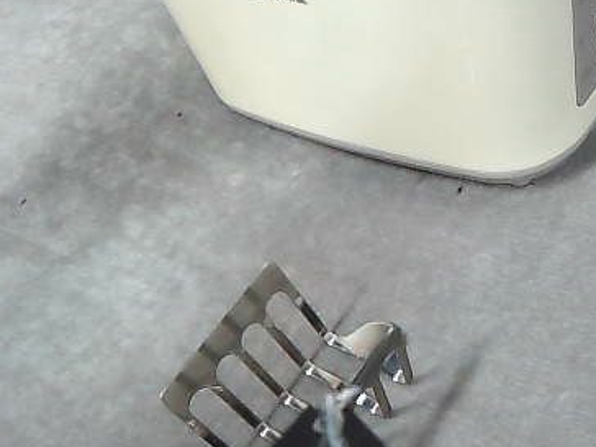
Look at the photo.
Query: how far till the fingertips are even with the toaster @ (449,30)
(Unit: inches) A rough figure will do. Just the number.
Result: 8
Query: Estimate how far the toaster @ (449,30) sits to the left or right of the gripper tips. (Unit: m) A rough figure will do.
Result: right: 0.05
